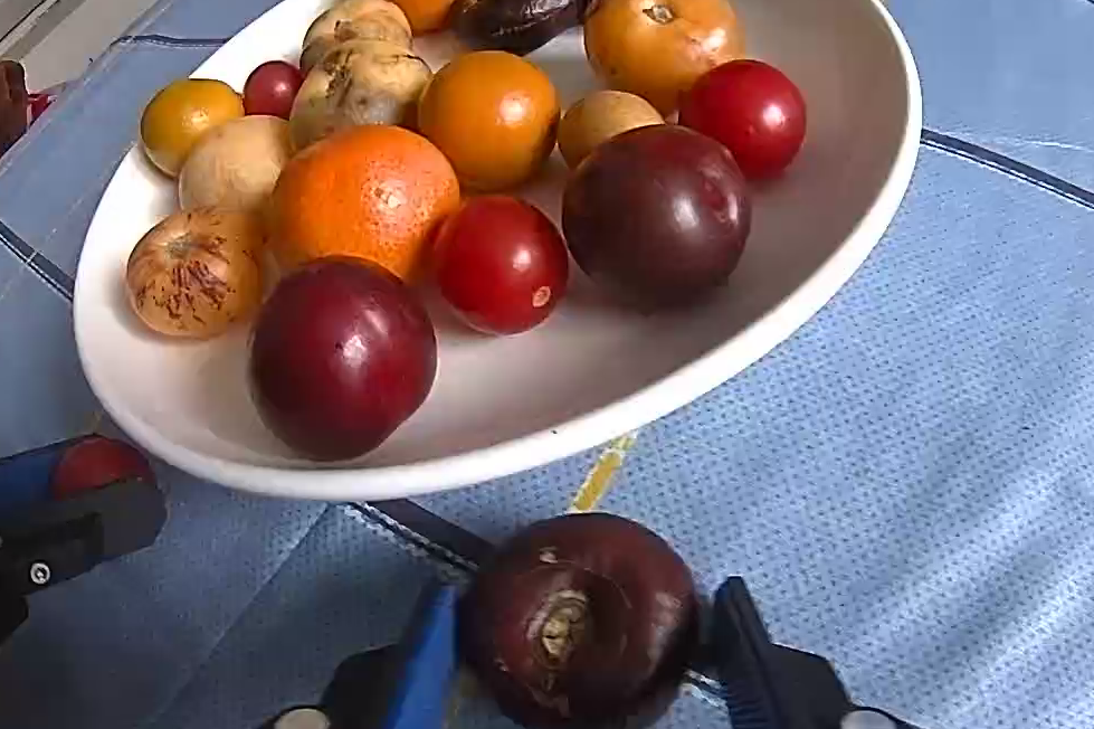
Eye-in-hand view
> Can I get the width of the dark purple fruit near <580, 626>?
The dark purple fruit near <580, 626>: about 3.9cm.
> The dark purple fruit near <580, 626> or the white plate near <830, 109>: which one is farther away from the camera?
I think the white plate.
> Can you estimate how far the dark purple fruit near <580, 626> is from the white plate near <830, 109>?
Approximately 14.5cm.
